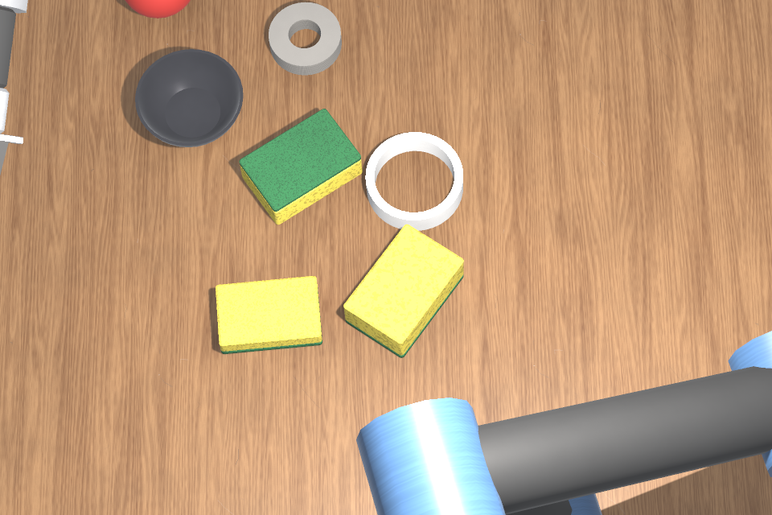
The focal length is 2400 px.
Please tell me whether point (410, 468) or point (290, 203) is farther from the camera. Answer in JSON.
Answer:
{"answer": "point (290, 203)"}
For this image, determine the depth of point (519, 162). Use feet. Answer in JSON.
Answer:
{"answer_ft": 7.5}
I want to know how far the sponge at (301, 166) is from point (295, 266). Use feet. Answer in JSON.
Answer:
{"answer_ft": 0.3}
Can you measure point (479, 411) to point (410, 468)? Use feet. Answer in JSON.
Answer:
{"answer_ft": 1.3}
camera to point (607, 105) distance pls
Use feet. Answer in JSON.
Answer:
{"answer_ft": 7.6}
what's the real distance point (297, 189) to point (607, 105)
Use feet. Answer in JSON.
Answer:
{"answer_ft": 1.0}
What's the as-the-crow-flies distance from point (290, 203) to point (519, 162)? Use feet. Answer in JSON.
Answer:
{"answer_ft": 0.7}
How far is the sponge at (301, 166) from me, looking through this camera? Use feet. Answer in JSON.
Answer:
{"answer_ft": 7.4}
